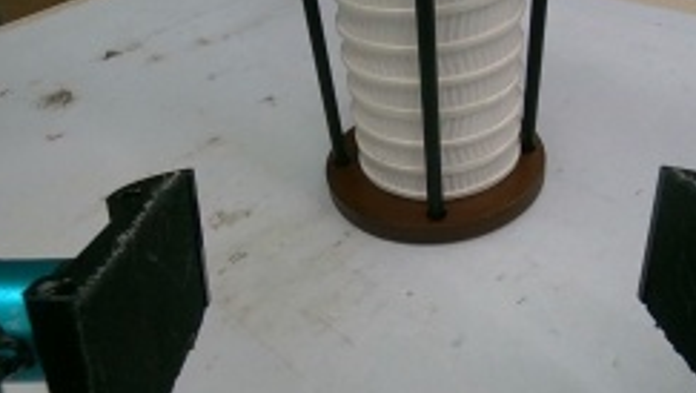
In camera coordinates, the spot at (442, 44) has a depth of 23 cm.
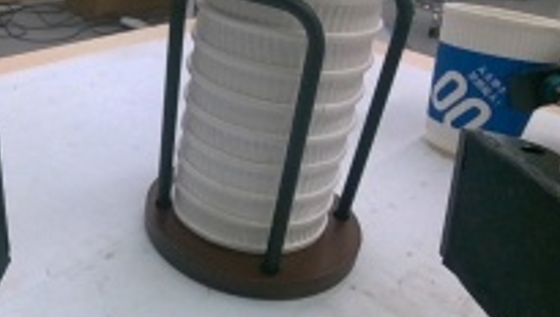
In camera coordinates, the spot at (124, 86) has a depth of 44 cm.
